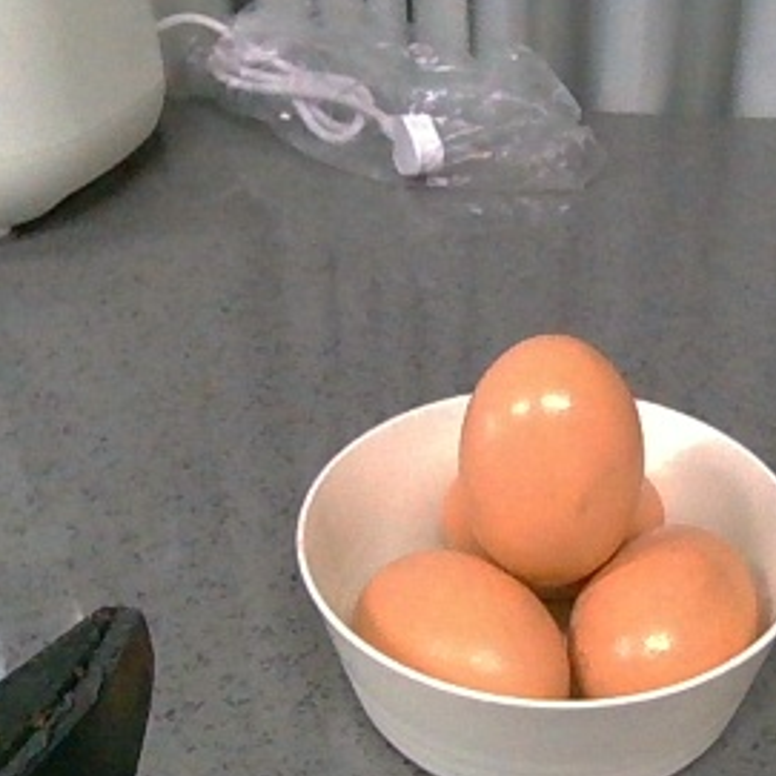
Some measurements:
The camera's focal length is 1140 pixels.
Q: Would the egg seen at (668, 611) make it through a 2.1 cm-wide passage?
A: no
